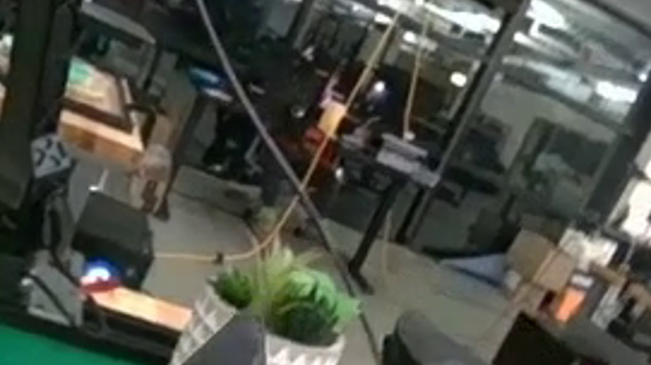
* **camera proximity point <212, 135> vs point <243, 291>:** Point <243, 291>
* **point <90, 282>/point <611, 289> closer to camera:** Point <90, 282>
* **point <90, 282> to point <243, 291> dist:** 20 cm
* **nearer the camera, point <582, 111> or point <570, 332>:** Point <570, 332>
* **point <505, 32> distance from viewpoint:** 487 cm
